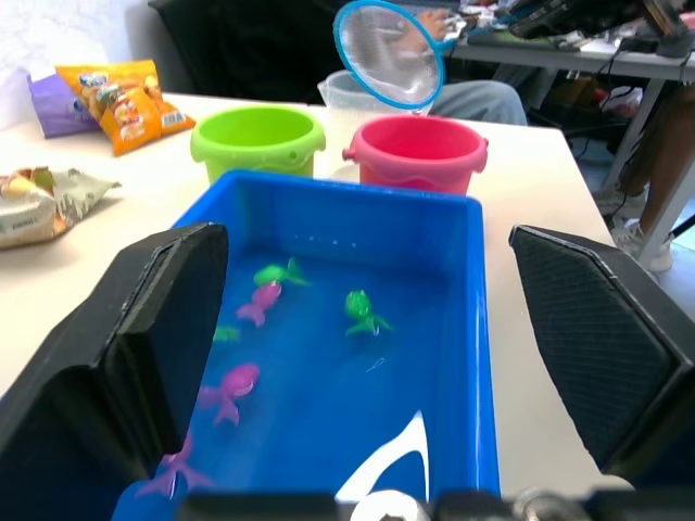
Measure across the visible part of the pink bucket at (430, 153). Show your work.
Physical size ~ 11.2 cm
Opposite edges: (351, 144), (485, 160)
Size in pixels = sqrt((485 - 351)**2 + (160 - 144)**2) = 135 px
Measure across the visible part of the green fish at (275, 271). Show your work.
Physical size ~ 3.3 cm
Opposite edges: (257, 272), (300, 271)
Size in pixels = sqrt((300 - 257)**2 + (272 - 271)**2) = 43 px
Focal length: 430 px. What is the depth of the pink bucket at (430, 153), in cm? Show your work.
Depth = focal length * physical size / size in pixels = 430 * 11.2 / 135 = 35.7 cm
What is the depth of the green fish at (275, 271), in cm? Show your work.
Depth = focal length * physical size / size in pixels = 430 * 3.3 / 43 = 33.0 cm
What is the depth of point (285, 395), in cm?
24.7
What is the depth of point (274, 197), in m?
0.33
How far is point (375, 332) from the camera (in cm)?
28.6
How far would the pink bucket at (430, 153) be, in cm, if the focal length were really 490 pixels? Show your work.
Depth = focal length * physical size / size in pixels = 490 * 11.2 / 135 = 40.7 cm
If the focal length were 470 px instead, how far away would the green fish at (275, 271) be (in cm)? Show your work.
Depth = focal length * physical size / size in pixels = 470 * 3.3 / 43 = 36.1 cm
